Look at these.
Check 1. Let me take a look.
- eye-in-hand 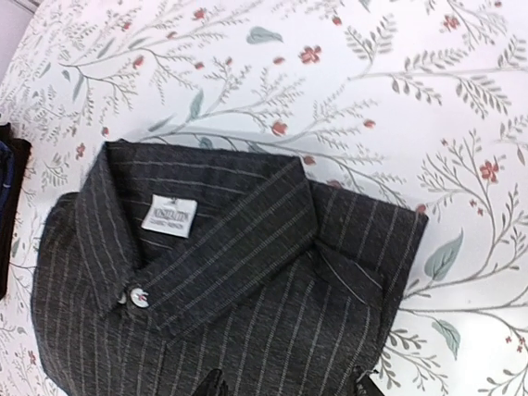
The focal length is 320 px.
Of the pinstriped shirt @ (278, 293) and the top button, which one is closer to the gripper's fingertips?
The pinstriped shirt
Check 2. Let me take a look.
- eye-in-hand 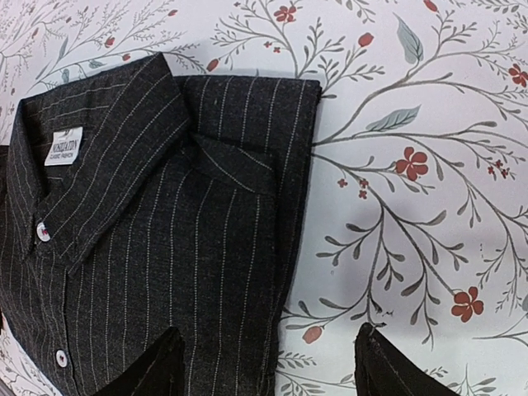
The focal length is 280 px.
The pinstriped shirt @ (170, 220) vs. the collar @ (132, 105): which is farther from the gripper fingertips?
The collar
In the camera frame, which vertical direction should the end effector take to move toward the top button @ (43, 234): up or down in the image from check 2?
Up
